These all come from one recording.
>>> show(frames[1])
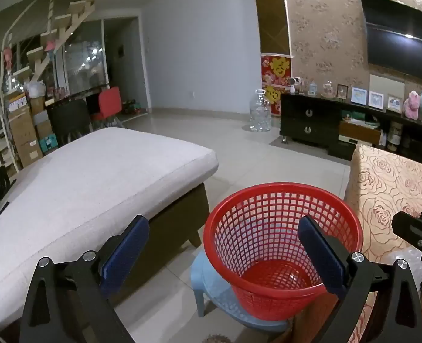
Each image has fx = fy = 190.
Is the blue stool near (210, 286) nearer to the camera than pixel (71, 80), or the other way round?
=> The blue stool near (210, 286) is in front.
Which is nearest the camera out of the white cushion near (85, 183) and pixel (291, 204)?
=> I'd say pixel (291, 204).
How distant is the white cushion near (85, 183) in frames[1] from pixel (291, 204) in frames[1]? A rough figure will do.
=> Somewhere around 493 mm.
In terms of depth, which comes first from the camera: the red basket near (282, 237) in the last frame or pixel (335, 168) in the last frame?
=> Pretty sure it's the red basket near (282, 237) in the last frame.
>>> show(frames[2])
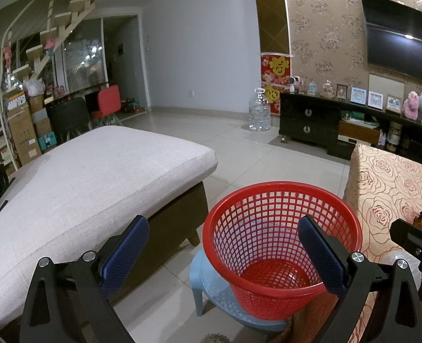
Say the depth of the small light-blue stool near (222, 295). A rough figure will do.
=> It's 300 mm away.
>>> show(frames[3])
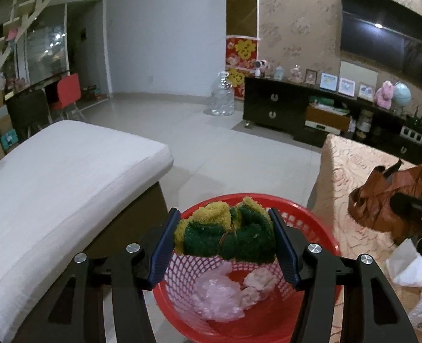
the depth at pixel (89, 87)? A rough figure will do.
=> Approximately 3103 mm.
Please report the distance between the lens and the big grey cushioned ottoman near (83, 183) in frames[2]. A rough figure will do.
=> The camera is 410 mm from the big grey cushioned ottoman near (83, 183) in frames[2].
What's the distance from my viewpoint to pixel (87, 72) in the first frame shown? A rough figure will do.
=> Maybe 2397 mm.
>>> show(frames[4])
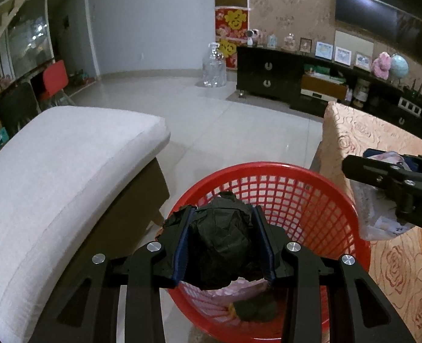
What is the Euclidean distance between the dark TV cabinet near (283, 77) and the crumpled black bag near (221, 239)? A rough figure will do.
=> They're about 1387 mm apart.
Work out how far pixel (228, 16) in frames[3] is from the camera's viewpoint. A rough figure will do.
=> Depth: 1388 mm.
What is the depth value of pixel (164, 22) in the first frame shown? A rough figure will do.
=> About 2268 mm from the camera.
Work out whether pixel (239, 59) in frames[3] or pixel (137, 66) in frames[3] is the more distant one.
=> Pixel (137, 66) in frames[3] is further away.
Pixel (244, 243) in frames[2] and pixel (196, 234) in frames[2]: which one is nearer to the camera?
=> Closer: pixel (244, 243) in frames[2]
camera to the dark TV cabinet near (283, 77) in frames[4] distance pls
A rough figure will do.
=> That's 1162 mm.
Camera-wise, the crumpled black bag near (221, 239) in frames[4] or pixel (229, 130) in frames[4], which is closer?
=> Going with the crumpled black bag near (221, 239) in frames[4].
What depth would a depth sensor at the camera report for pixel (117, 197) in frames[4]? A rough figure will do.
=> It's roughly 379 mm from the lens.
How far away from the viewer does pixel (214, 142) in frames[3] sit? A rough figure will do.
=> It's 1373 mm away.
